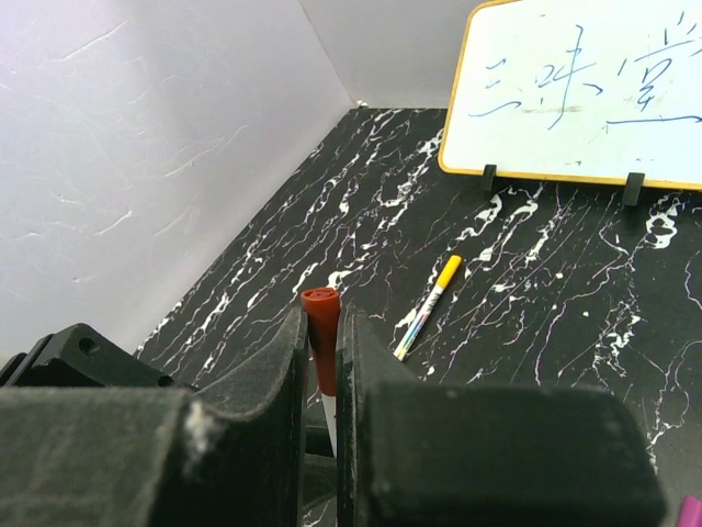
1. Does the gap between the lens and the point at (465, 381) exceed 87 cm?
no
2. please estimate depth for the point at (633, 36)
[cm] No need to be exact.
Roughly 42 cm from the viewpoint.
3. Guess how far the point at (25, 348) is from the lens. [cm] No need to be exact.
59 cm, roughly.
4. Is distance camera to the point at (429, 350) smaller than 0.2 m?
no
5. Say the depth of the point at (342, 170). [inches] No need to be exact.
It's about 28 in away.
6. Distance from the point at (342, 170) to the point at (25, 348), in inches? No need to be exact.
My estimate is 21 in.
